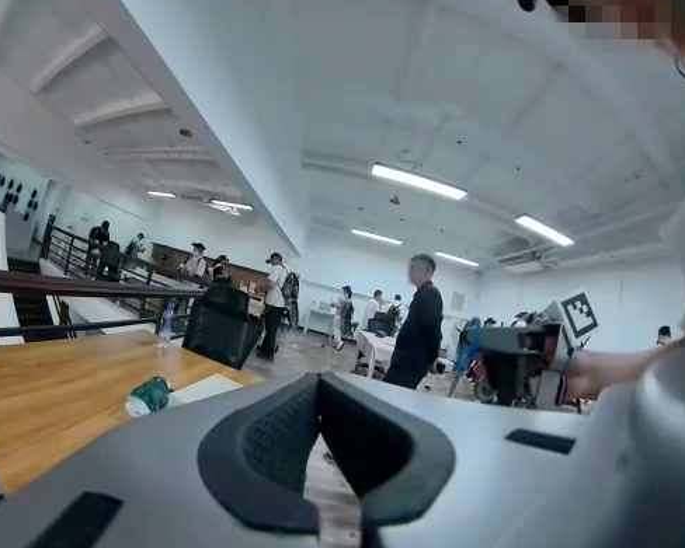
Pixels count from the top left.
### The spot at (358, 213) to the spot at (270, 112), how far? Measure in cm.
390.0 cm.

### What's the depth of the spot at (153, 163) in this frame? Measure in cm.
374.2 cm.

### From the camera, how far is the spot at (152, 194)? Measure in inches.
180.9 in.

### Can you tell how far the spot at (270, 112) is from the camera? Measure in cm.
191.2 cm.

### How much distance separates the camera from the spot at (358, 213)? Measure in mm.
5618 mm.

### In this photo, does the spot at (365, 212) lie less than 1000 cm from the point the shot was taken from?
Yes.

